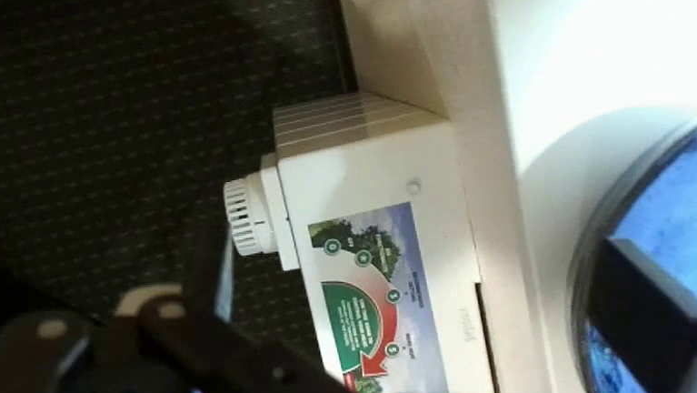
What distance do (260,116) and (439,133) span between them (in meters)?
0.650

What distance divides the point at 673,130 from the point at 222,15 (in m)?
0.849

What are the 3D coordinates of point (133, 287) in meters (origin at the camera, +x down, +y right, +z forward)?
(0.156, -0.372, 1.130)

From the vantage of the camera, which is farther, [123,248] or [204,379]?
[123,248]

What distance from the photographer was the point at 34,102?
3.419ft

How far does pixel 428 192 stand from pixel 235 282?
0.726 meters

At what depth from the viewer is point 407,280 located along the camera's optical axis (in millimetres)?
502

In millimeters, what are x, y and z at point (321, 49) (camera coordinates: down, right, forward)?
(-238, -45, 1074)

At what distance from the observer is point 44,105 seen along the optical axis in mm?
1045

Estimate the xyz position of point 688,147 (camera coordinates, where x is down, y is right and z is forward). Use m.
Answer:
(-0.021, 0.146, 0.301)

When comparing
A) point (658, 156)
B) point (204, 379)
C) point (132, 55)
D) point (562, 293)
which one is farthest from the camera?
point (132, 55)

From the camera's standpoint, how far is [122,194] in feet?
3.587

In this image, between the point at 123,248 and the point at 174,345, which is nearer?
the point at 174,345

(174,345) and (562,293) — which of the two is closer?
(174,345)

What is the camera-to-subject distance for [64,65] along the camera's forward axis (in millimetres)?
1035

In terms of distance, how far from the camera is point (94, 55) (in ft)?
3.400

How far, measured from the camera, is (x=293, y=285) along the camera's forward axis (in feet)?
3.824

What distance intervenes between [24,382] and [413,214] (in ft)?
1.349

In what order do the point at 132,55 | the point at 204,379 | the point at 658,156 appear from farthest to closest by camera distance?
the point at 132,55, the point at 658,156, the point at 204,379

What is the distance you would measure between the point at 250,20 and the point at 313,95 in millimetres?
156

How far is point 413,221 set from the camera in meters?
0.493

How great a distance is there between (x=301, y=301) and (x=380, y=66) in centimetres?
54.9

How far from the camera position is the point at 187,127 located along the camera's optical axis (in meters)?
1.082
